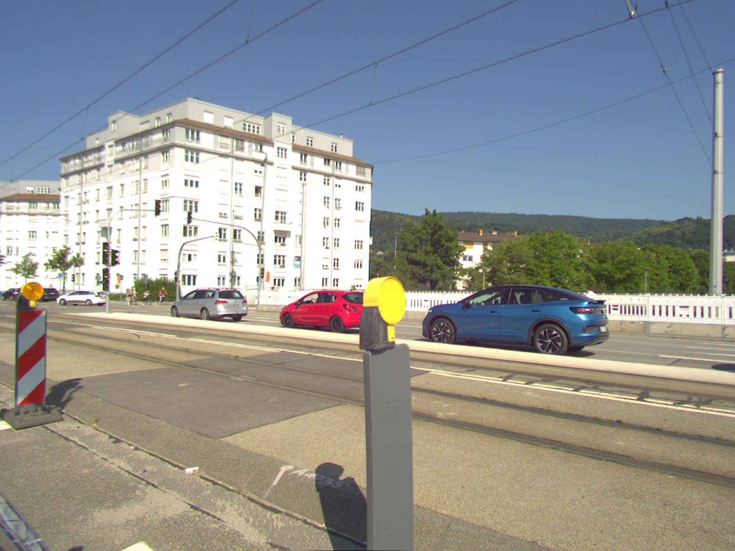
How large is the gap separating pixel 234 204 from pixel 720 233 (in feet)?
161

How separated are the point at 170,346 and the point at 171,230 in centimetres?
4541

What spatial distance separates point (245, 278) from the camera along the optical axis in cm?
5678

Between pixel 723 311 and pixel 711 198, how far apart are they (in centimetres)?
487

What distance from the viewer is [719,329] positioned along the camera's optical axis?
15.3m

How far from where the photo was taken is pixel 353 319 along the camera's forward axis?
15.0 metres

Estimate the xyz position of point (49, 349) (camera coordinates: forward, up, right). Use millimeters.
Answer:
(9612, -1534, -6760)

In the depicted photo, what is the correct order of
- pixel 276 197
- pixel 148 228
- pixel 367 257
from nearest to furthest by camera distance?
pixel 148 228 < pixel 276 197 < pixel 367 257

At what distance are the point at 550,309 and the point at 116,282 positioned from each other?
52.5 meters

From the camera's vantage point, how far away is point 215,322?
18496 mm

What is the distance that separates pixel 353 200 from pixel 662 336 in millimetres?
54323

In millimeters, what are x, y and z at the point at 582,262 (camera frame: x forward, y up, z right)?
(69658, 1880, 32407)

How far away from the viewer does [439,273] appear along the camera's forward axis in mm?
48960

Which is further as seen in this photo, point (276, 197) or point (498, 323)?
point (276, 197)

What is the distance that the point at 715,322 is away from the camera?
50.8 ft

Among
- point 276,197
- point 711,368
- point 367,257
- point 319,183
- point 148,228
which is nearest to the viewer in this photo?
point 711,368

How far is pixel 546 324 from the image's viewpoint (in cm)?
1047

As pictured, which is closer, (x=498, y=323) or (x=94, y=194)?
(x=498, y=323)

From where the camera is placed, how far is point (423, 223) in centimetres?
5077

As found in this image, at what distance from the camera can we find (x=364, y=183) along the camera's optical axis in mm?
68882

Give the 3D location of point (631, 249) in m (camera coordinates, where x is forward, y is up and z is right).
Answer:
(76.29, 4.26, 43.41)

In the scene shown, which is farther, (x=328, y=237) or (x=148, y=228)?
(x=328, y=237)

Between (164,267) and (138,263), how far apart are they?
5.33 meters
